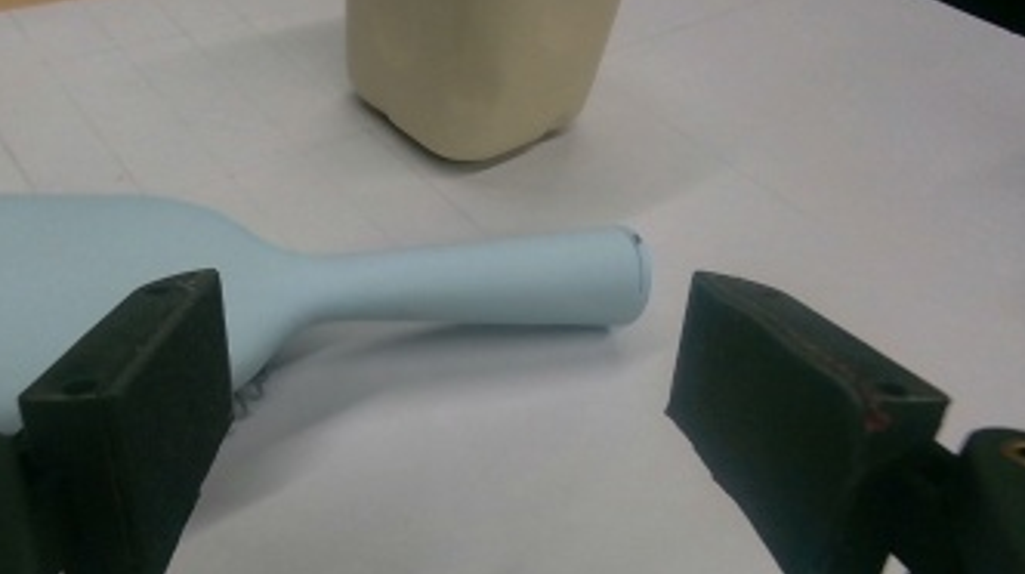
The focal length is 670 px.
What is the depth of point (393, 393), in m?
0.190
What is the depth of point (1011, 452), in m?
0.070
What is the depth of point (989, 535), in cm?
6.2
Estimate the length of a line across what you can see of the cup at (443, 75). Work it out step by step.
True size ≈ 9.4 cm
Edge pixels: (350, 75), (594, 75)
Apparent size = 594 - 350 = 244 px
